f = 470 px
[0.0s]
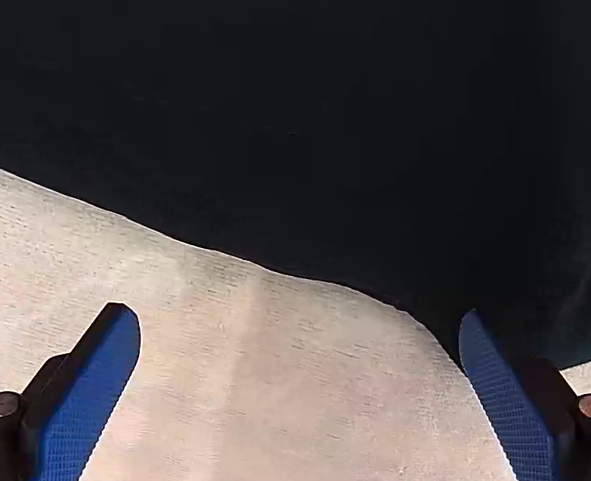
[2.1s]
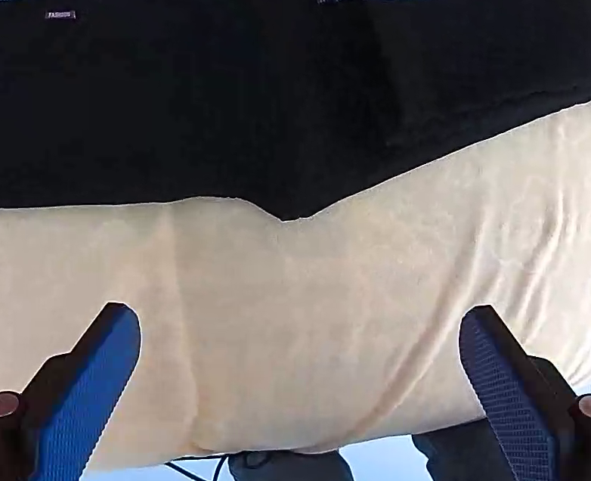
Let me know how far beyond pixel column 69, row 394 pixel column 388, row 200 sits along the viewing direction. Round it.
23 cm

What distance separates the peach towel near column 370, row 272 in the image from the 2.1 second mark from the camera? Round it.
31 cm

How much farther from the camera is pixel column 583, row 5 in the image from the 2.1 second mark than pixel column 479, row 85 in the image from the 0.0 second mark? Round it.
14 cm

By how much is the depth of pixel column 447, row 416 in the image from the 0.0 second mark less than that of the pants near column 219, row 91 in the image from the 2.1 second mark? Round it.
12 cm

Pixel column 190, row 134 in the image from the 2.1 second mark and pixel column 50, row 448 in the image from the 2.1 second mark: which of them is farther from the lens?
Pixel column 190, row 134 in the image from the 2.1 second mark

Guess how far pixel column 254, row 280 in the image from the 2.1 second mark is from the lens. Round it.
31 cm

